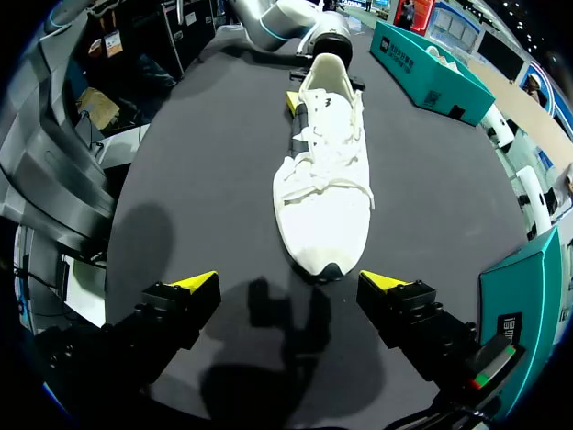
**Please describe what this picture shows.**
A wide-angle view shows a white lace-up shoe held by a robotic gripper above a dark grey table, with two yellow-tipped gripper fingers in the foreground and teal boxes to the right.

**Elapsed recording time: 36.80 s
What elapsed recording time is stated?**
36.80 s

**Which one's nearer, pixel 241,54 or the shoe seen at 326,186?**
Of pixel 241,54 and the shoe seen at 326,186, nearest the camera position is the shoe seen at 326,186.

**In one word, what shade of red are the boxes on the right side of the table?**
Teal

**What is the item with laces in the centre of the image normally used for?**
It is normally worn on the foot for protection and comfort while walking.

